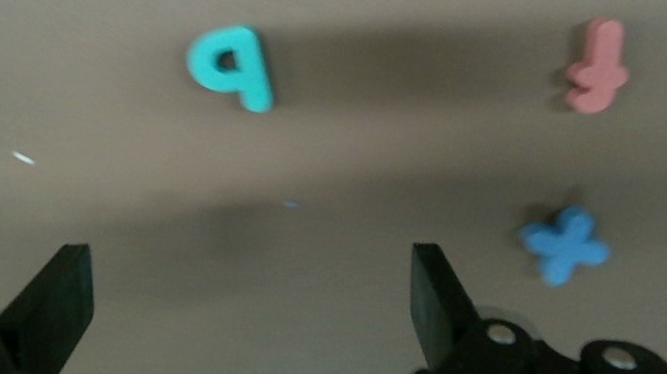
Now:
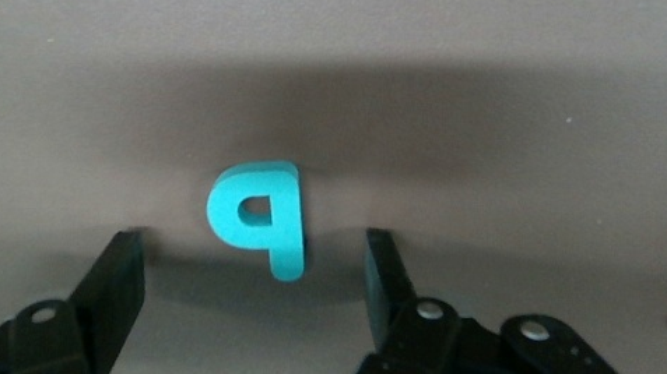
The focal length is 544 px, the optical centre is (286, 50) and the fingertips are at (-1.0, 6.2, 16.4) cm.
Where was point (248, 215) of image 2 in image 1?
[222, 66]
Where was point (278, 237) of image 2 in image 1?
[248, 81]
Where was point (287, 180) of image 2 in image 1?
[249, 37]
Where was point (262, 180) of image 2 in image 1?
[229, 39]
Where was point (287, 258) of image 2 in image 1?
[257, 97]
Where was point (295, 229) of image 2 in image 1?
[261, 73]
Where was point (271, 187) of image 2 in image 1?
[237, 43]
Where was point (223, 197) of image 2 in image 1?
[199, 54]
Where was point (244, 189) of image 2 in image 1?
[215, 46]
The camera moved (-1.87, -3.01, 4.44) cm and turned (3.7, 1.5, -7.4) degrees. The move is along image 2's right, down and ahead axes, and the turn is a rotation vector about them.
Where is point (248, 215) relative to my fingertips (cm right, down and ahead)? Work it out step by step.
In image 1: (222, 66)
Lens distortion: small
Corrected for the turn = (222, 66) rotated by (-3.7, -1.5, 7.4) degrees = (203, 92)
Shift in y = 92 - 215 = -123 px
Pixels from centre = 92 - 50 = 42 px
Depth = (focal length · move down - pixels from centre · move ahead) / shift = (544 · (-3.01) - 42 · 4.44) / (-123) = (-1637.44 - 186.48) / (-123) = -1823.92 / (-123) = 14.8 cm
Right of the camera = (x - centre x) · depth / focal length = (248 - 286) · 14.8 / 544 = -1.0 cm
Down from the camera = (y - centre y) · depth / focal length = (215 - 50) · 14.8 / 544 = 4.5 cm
From the fingertips = (right, down, depth) - fingertips = (-1.0, 4.5, 14.8) - (-1.0, 6.2, 16.4) = (0.0, -1.7, -1.6) cm
If I closed now, would that point be between the fingertips? maybe
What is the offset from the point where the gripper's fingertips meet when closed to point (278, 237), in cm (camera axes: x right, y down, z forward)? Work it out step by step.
In image 1: (248, 81)
Lens distortion: small
Corrected for the turn = (248, 81) rotated by (-3.7, -1.5, 7.4) degrees = (227, 110)
Shift in y = 110 - 237 = -127 px
Pixels from centre = 110 - 50 = 60 px
Depth = (focal length · move down - pixels from centre · move ahead) / shift = (544 · (-3.01) - 60 · 4.44) / (-127) = (-1637.44 - 266.4) / (-127) = -1903.84 / (-127) = 15.0 cm
Right of the camera = (x - centre x) · depth / focal length = (278 - 286) · 15.0 / 544 = -0.2 cm
Down from the camera = (y - centre y) · depth / focal length = (237 - 50) · 15.0 / 544 = 5.2 cm
From the fingertips = (right, down, depth) - fingertips = (-0.2, 5.2, 15.0) - (-1.0, 6.2, 16.4) = (0.8, -1.0, -1.4) cm
If I closed now, would that point be between the fingertips? maybe
